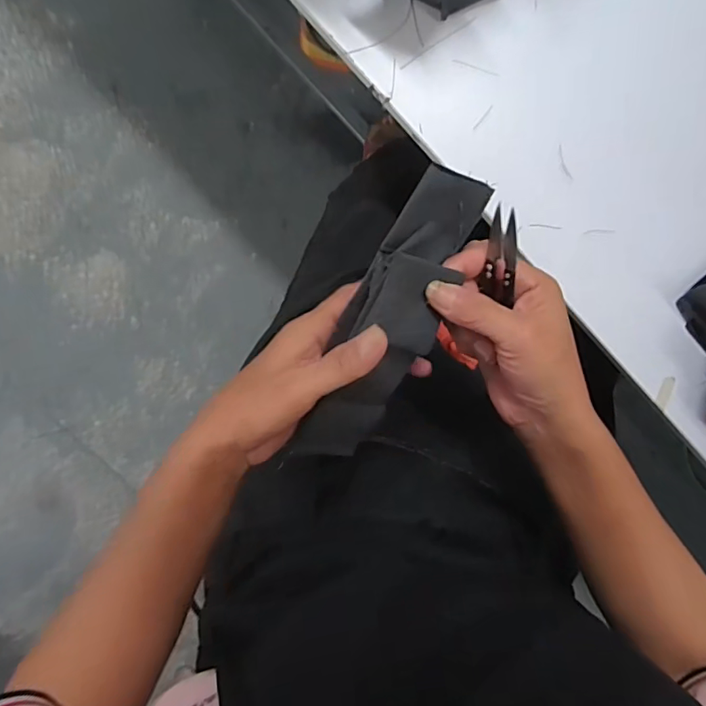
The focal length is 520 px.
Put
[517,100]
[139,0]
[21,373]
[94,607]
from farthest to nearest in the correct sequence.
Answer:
1. [21,373]
2. [139,0]
3. [517,100]
4. [94,607]

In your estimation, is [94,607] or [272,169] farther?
[272,169]

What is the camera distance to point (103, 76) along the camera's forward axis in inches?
43.89

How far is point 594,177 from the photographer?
38.2cm

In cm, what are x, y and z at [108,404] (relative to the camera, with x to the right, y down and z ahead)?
(-55.5, 11.1, 124.7)

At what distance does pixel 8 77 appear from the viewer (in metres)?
1.116

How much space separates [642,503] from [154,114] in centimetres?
118.1

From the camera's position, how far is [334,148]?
1.108m

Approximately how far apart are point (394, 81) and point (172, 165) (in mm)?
885

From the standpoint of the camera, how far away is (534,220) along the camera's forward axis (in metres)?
0.384

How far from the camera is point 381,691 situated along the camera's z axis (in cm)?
20.4

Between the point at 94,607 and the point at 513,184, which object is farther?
the point at 513,184

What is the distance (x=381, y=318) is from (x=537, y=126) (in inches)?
8.88

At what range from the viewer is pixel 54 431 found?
1279 millimetres

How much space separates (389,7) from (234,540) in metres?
0.408

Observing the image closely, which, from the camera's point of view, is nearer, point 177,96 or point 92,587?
point 92,587

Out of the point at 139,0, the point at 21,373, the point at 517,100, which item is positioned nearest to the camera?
the point at 517,100

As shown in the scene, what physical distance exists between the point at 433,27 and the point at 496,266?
214mm

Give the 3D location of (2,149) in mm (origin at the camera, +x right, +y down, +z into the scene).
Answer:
(-746, -442, 1144)

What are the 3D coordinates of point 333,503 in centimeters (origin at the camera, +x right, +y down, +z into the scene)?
(-1.2, 10.6, 38.2)

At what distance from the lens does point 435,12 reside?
358 mm

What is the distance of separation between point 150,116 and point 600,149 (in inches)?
40.69

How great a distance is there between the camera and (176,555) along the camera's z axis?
0.292 m
